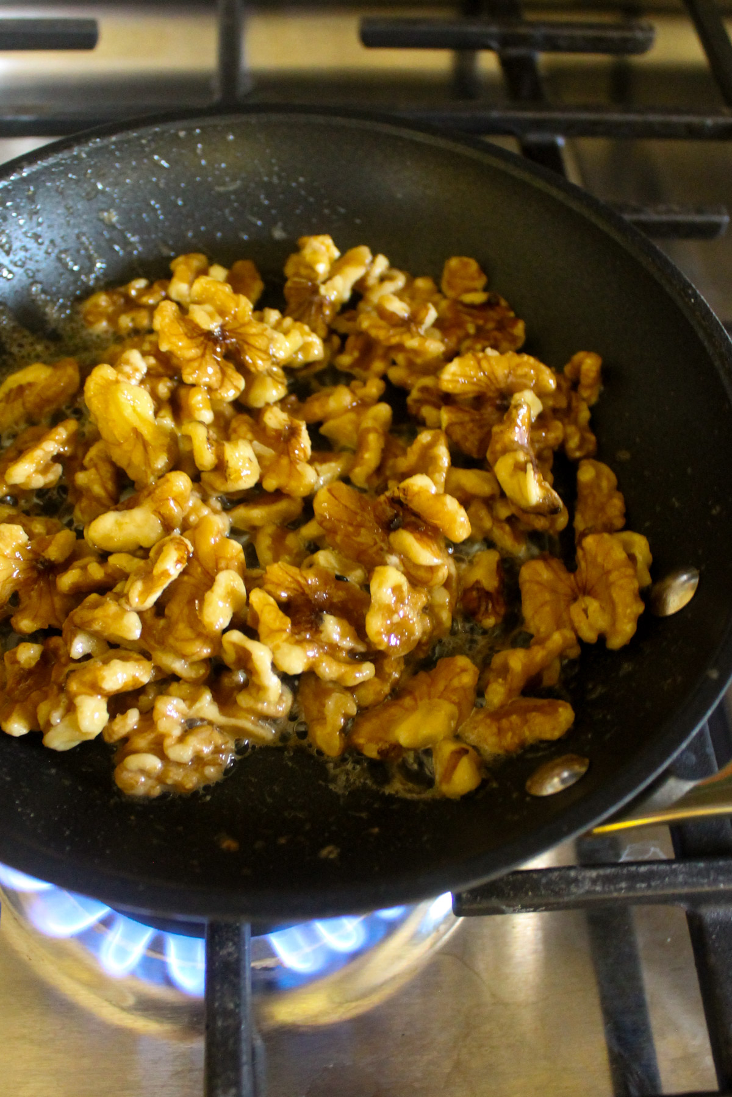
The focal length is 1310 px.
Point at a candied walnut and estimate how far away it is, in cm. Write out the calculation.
Position in the image: (418, 711)
Endpoints: (357, 749), (476, 674)
Size in the image = sqrt((476 - 357)^2 + (749 - 674)^2) = 141 px
Actual size ≈ 3.0 cm
Distance = focal length * actual size / size in the image = 1310 * 3.0 / 141 = 27.9 cm
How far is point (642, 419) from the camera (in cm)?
30.8
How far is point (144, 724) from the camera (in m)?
0.27
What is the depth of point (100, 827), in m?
0.26
